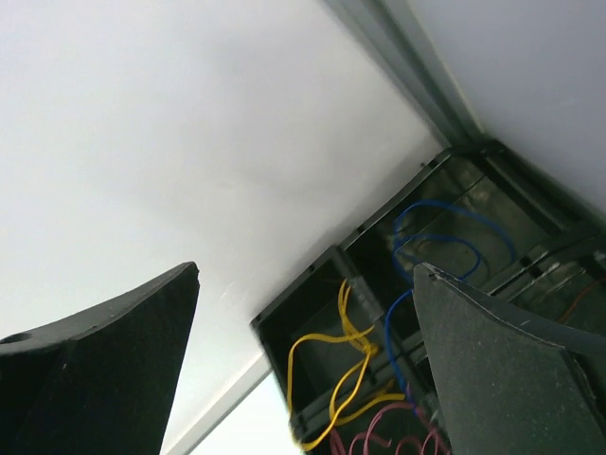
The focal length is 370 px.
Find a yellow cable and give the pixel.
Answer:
[369,350]

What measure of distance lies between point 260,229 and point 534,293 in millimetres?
231

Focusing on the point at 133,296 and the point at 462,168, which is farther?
the point at 462,168

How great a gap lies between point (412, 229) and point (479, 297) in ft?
0.958

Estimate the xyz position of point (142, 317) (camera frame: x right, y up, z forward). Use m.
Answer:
(-0.045, -0.024, 0.100)

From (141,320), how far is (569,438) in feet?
0.322

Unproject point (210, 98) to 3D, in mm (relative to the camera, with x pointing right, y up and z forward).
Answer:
(-61, 83, 232)

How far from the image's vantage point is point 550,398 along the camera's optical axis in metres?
0.065

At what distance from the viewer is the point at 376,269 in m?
0.391

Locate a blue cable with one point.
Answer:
(440, 238)

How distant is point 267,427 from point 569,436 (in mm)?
469

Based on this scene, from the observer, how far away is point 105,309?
97mm

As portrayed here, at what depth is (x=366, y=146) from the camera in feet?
1.085

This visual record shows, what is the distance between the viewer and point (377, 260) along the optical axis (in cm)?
40.6

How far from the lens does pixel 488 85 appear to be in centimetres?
24.3

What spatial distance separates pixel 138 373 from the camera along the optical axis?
0.322 feet

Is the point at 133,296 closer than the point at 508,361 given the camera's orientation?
No

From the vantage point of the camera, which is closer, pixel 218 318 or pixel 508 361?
pixel 508 361

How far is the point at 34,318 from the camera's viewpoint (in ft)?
0.915
